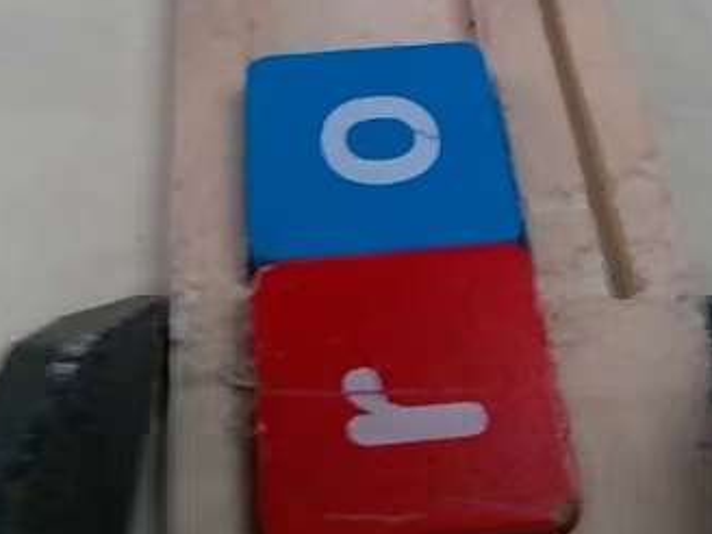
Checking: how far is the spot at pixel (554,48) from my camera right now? ~12 cm.
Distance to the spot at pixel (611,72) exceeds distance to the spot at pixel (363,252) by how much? ~2 cm.
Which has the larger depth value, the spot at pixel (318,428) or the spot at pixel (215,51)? The spot at pixel (215,51).
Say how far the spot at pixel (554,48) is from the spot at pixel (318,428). ~6 cm.
